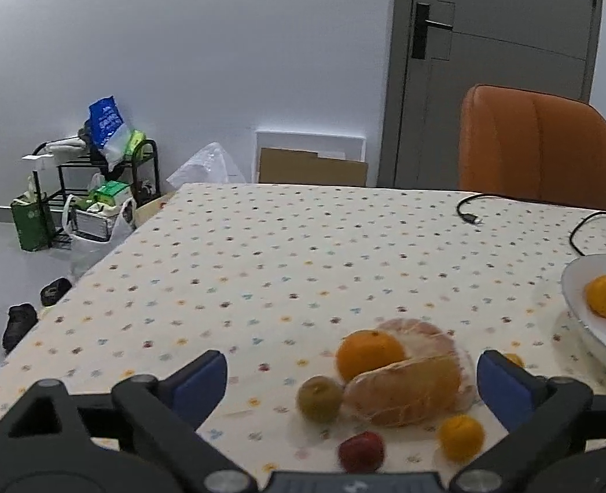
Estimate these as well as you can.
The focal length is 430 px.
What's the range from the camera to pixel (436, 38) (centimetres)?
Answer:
Looks like 151.5 centimetres.
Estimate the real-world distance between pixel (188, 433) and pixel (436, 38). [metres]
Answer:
~1.766 metres
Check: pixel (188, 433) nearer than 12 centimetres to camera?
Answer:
yes
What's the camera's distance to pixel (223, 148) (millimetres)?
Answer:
Maybe 1838 millimetres.
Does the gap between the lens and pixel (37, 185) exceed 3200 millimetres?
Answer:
no
